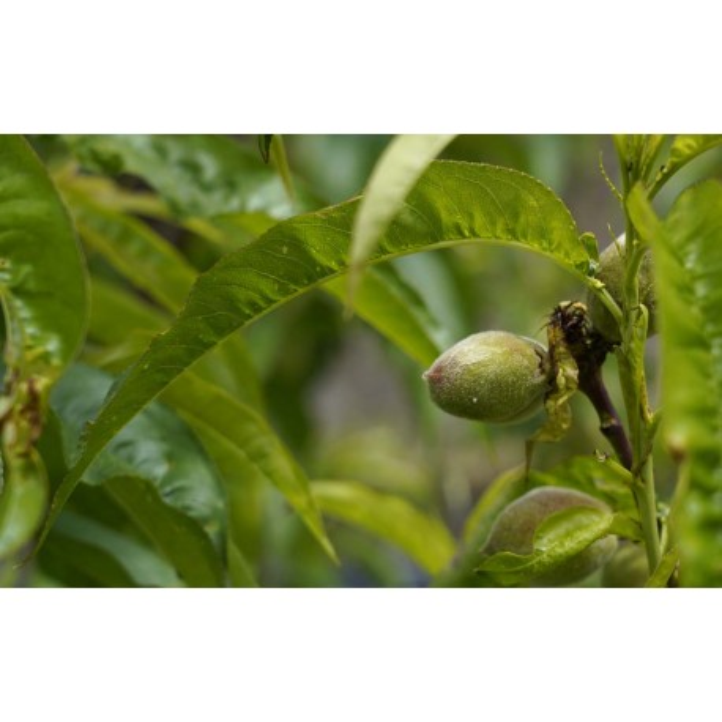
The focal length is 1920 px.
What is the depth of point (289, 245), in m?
0.386
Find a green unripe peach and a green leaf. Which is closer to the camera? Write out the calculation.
Green unripe peach: pixel (530, 521), depth ≈ 44.1 cm
Green leaf: pixel (323, 260), depth ≈ 38.7 cm
Compare the depths: 38.7 < 44.1
Closer to the camera: green leaf
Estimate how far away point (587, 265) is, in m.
0.387
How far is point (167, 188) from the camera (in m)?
0.553
